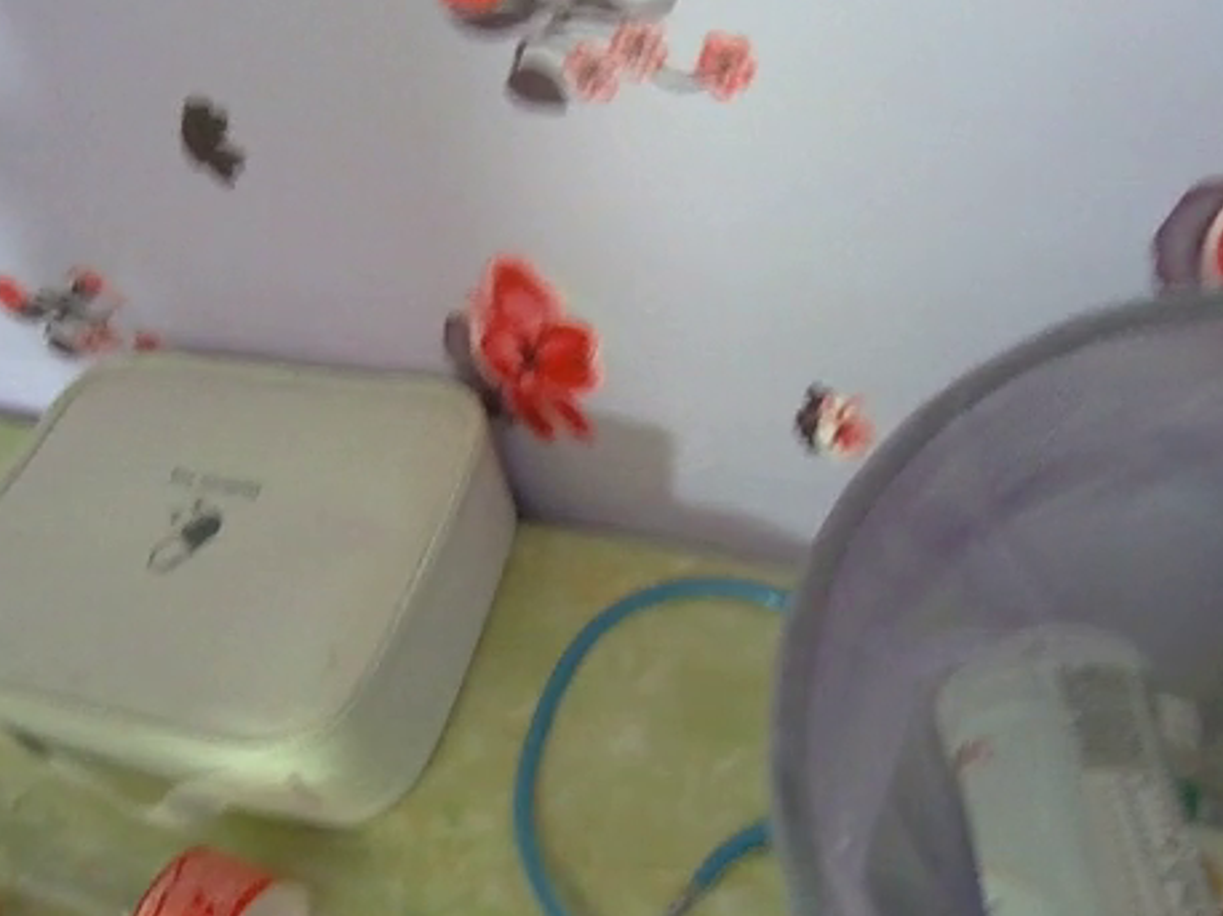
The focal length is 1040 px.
Quick check: is the white case at <222, 588> more than 11cm wide?

Yes.

To get the red-white label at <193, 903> onto the white case at <222, 588>, is the required image direction down or up?

up

